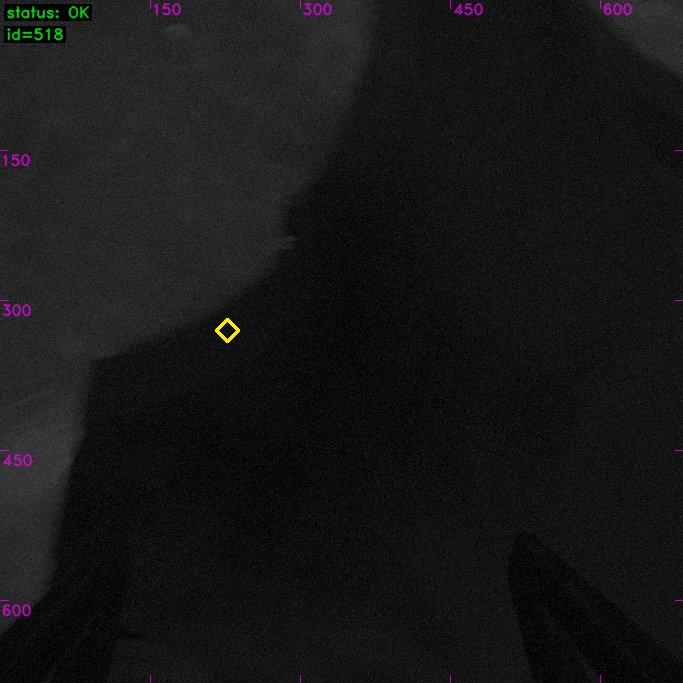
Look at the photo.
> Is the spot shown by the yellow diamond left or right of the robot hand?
left
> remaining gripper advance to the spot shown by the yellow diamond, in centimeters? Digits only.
7.5
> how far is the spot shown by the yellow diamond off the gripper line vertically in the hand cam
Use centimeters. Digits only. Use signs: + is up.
2.3
